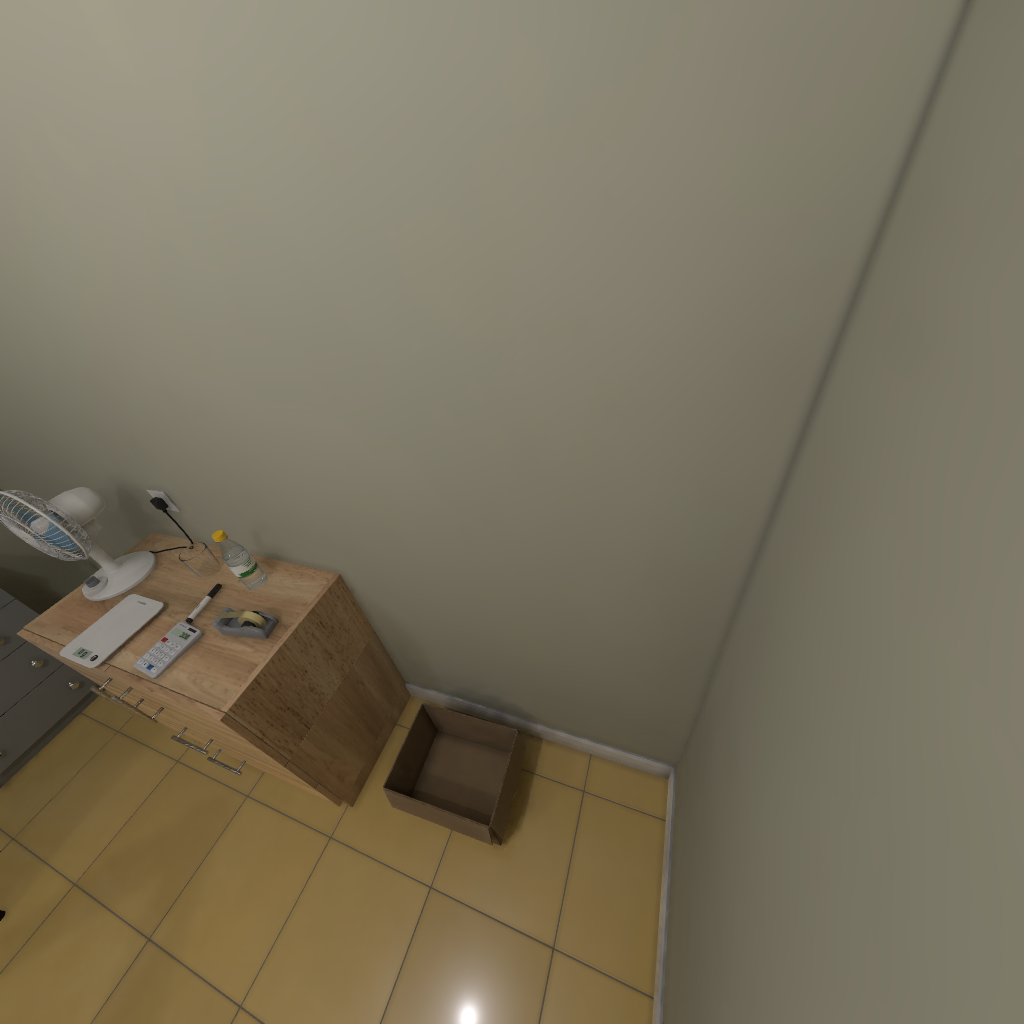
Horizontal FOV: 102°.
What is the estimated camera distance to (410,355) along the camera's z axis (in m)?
0.68

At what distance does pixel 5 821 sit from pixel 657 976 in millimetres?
2429

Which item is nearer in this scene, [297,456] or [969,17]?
[969,17]

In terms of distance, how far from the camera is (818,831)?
14.34 inches

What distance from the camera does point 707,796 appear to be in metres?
0.84

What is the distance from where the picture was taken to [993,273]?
247mm

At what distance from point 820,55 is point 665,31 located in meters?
0.13

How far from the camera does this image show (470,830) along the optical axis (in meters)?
1.26

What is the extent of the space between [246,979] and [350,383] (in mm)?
1732

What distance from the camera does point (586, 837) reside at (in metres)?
1.35

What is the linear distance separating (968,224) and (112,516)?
7.659ft

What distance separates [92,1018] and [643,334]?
7.463ft

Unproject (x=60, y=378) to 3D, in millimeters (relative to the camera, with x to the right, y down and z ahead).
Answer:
(-1196, -354, 1092)

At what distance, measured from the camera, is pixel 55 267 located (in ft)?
2.71

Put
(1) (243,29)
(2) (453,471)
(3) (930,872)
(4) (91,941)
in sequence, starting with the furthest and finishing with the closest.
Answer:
(4) (91,941) > (2) (453,471) > (1) (243,29) > (3) (930,872)

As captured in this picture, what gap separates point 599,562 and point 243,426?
2.849 ft

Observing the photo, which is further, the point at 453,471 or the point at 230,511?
the point at 230,511

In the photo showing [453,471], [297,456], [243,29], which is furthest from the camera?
[297,456]

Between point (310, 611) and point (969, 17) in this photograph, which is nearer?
point (969, 17)

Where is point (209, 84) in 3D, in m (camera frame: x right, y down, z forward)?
(-0.381, -0.538, 0.519)

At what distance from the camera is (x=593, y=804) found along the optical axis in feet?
4.65

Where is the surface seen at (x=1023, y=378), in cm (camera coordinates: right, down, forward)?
(26.7, -7.0, 21.5)

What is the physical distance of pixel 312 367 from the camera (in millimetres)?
770
